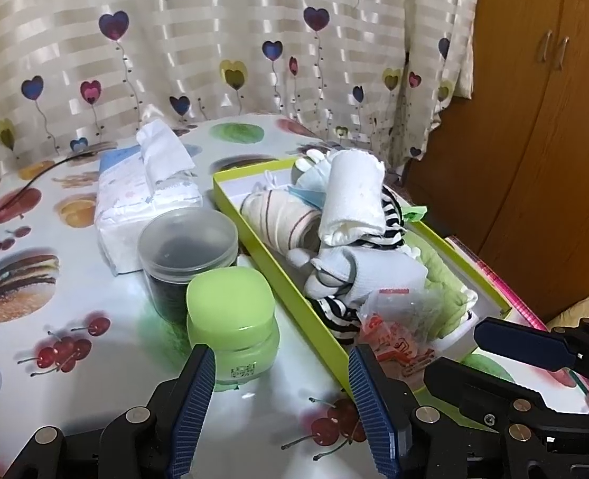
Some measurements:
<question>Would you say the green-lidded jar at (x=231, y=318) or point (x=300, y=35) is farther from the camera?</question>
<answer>Point (x=300, y=35).</answer>
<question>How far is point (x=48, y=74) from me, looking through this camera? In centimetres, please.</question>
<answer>Roughly 41.0 centimetres.</answer>
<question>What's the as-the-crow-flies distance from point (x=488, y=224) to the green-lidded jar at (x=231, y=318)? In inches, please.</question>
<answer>Roughly 39.0 inches.</answer>
